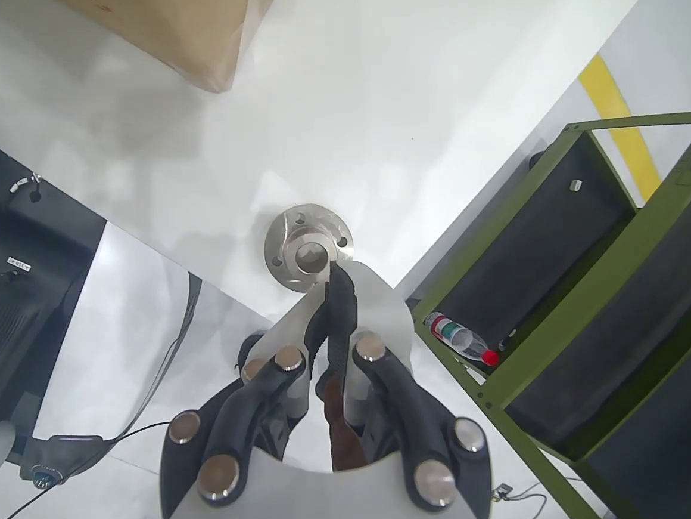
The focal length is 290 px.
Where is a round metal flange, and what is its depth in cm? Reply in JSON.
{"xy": [305, 238], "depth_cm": 16.8}
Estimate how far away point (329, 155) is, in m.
0.17
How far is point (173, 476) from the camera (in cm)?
6.2
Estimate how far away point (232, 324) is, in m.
0.86
